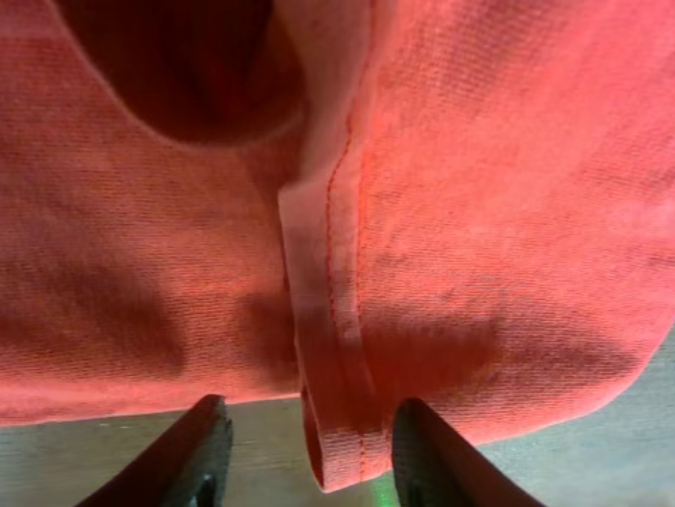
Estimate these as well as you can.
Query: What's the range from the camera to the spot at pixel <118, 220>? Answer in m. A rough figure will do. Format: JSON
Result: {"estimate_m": 0.08}
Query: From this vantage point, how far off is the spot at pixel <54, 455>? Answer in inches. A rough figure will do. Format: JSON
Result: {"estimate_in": 5}
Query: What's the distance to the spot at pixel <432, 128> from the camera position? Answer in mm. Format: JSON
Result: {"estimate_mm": 78}
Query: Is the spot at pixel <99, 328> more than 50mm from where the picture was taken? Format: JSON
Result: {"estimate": true}
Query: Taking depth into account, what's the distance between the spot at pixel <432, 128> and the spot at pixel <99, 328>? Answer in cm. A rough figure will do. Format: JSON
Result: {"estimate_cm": 8}
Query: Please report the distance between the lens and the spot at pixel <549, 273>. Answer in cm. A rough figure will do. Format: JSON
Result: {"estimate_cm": 10}
